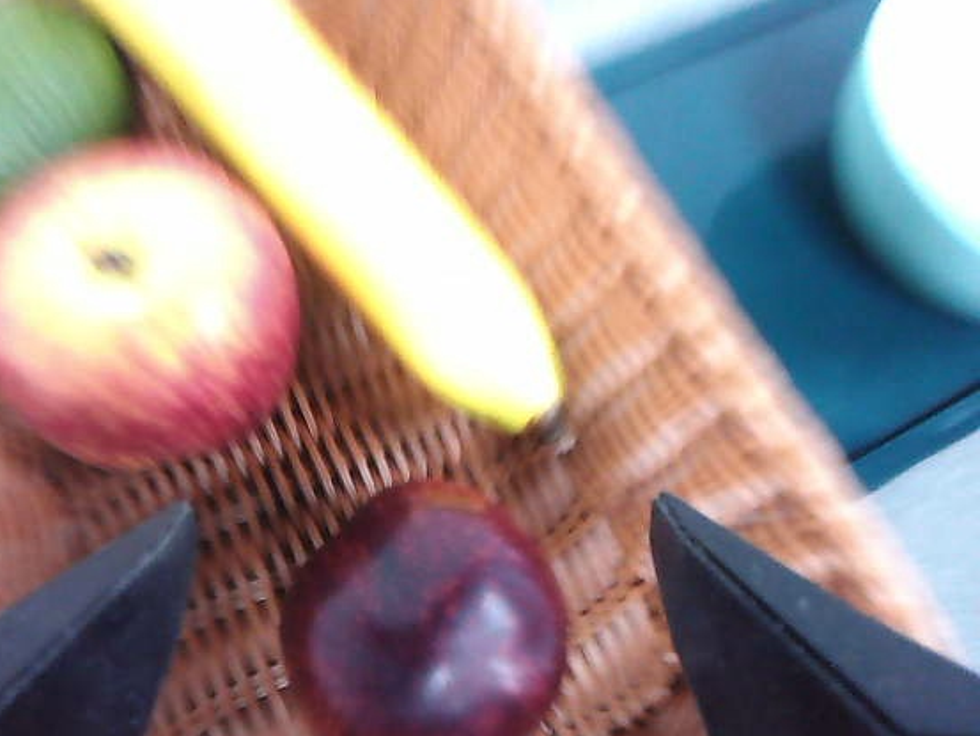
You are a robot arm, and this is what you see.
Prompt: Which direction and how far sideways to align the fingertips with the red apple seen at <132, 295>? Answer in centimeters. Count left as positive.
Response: 6.1

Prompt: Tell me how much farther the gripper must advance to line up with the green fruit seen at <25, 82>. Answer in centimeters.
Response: 10.1

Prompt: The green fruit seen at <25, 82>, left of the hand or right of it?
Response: left

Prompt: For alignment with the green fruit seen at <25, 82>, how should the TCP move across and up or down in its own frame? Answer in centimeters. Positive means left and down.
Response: 9.9, -5.8

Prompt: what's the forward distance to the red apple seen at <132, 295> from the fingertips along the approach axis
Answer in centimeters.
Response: 5.1

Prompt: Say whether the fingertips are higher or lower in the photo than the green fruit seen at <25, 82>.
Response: lower

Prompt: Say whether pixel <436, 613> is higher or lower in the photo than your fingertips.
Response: lower

